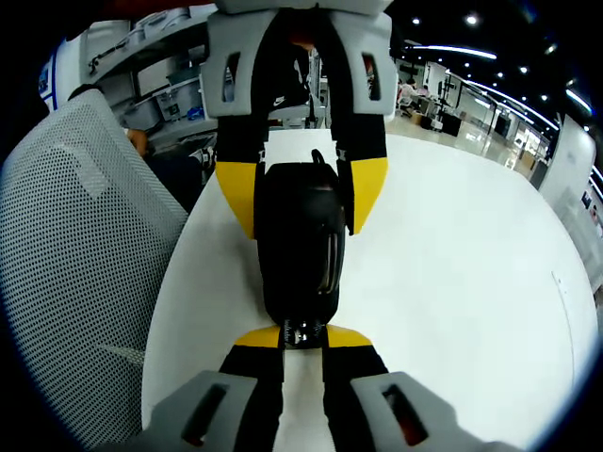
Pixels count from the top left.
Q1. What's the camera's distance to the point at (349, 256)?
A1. 167 mm.

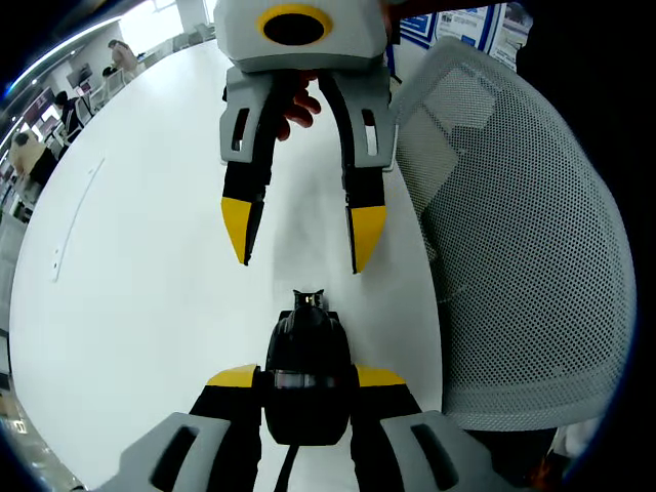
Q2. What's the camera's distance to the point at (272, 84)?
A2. 94 mm.

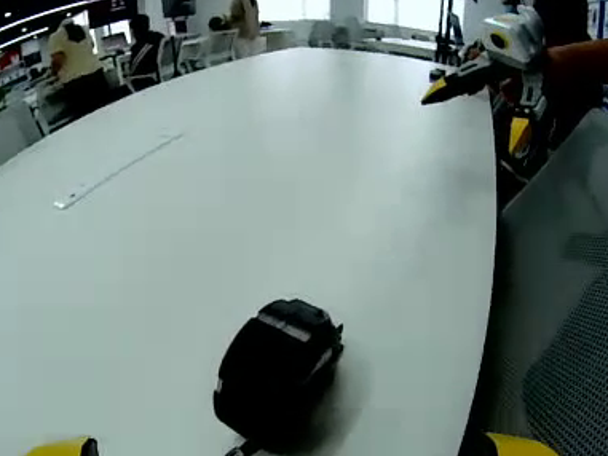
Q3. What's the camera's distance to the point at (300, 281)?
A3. 300 mm.

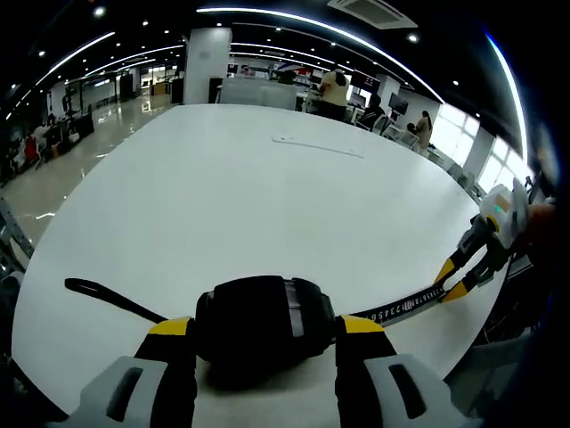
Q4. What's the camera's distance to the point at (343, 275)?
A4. 193 mm.

